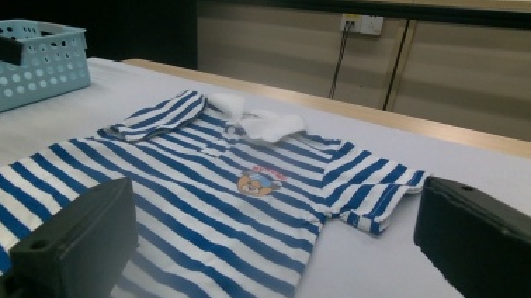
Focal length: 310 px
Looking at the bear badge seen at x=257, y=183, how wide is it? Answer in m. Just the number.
0.036
